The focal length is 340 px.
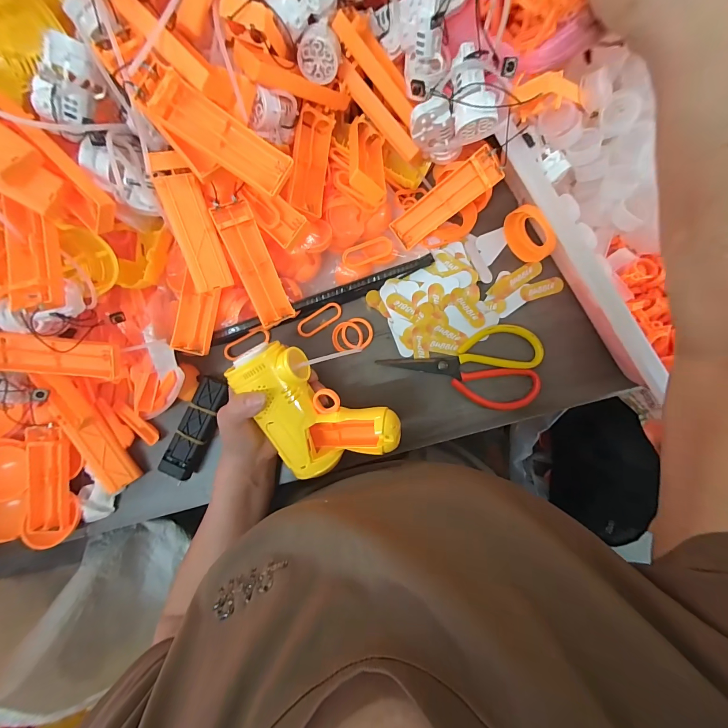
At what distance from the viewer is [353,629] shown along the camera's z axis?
191 mm

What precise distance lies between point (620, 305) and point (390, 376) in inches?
8.66

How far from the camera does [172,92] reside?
249 mm

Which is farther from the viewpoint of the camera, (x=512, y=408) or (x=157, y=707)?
(x=512, y=408)

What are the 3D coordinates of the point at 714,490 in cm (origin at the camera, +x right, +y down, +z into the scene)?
(18.4, 6.7, 17.6)

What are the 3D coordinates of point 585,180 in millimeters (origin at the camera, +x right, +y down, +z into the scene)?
(210, -174, 319)

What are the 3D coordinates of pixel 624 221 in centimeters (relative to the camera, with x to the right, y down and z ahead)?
(23.8, -13.0, 30.6)

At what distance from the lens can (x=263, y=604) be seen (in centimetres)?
21.7

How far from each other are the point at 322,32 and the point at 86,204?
0.799 feet

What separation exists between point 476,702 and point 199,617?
18.2 cm

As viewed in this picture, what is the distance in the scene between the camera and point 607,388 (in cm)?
36.4

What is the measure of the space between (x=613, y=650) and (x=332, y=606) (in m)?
0.142

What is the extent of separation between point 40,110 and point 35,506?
0.374 metres

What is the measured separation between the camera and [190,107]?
25.4cm

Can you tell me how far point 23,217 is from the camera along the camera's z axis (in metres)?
0.275

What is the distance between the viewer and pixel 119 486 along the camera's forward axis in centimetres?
35.8

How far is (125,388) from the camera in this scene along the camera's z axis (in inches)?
14.69

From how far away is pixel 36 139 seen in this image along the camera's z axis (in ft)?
0.816

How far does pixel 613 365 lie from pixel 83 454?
0.574 metres

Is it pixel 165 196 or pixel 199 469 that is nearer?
pixel 165 196

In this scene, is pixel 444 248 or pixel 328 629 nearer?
pixel 328 629
